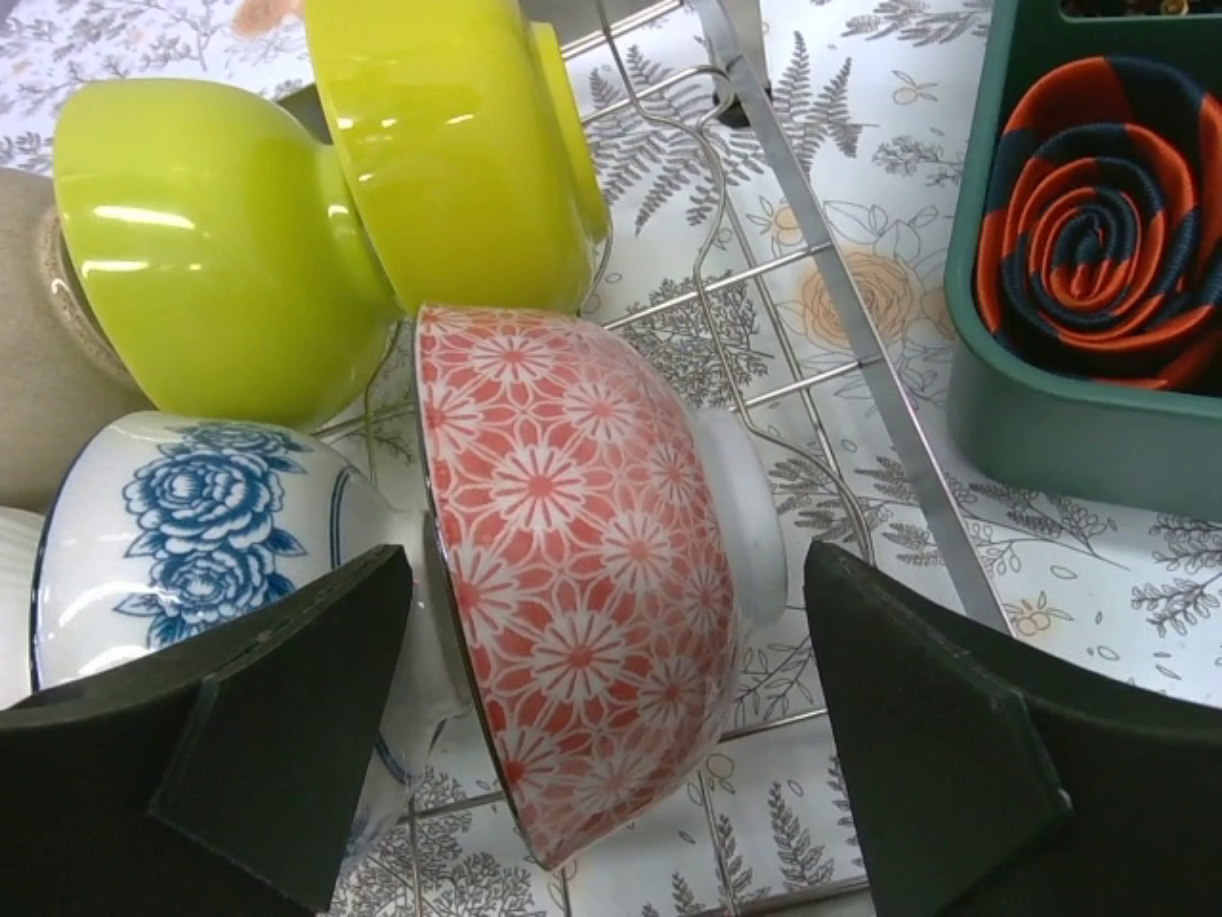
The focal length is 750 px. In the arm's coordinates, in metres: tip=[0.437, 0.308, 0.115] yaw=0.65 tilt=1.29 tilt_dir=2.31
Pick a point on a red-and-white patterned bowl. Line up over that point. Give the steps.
Red-and-white patterned bowl: at (596, 568)
Going straight down, the gripper lands at: (604, 563)
Gap right in the image: about 0.008 m
Gap up in the image: about -0.010 m
Image right, in the arm's axes = (cos(yaw), sin(yaw)) = (cos(0.65), sin(0.65)) = (0.796, 0.605)
Image up, in the arm's axes = (-sin(yaw), cos(yaw)) = (-0.605, 0.796)
Move = gap right * image right + gap up * image up = 0.008 * (0.796, 0.605) + (-0.010) * (-0.605, 0.796) = (0.012, -0.003) m
Goal = tip + move = (0.437, 0.308) + (0.012, -0.003) = (0.449, 0.305) m
Distance to move = sqrt(0.012^2 + (-0.003)^2) = 0.012 m
Lined up to begin with (within 0.02 m)? 0.012 < 0.02, so yes
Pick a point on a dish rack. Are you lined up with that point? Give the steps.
Dish rack: at (732, 67)
Going straight down, the gripper lands at: (604, 563)
Gap right in the image: about 0.027 m
Gap up in the image: about 0.234 m
Image right, in the arm's axes = (cos(yaw), sin(yaw)) = (cos(0.65), sin(0.65)) = (0.796, 0.605)
Image up, in the arm's axes = (-sin(yaw), cos(yaw)) = (-0.605, 0.796)
Move = gap right * image right + gap up * image up = 0.027 * (0.796, 0.605) + 0.234 * (-0.605, 0.796) = (-0.120, 0.203) m
Goal = tip + move = (0.437, 0.308) + (-0.120, 0.203) = (0.317, 0.511) m
Distance to move = sqrt((-0.120)^2 + 0.203^2) = 0.236 m
Lined up (within 0.02 m)? 0.236 >= 0.02, so no
